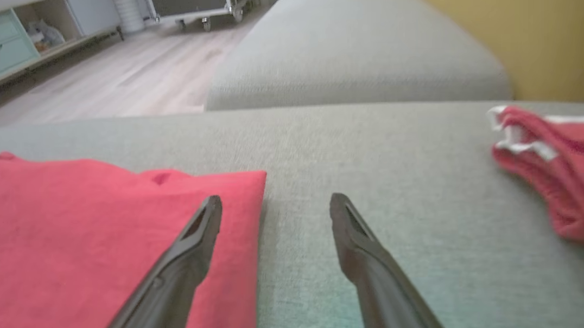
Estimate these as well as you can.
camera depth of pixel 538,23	44.7 cm
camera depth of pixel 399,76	45.7 cm
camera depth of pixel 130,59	199.3 cm
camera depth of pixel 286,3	96.6 cm
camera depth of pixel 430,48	49.5 cm
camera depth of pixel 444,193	18.3 cm
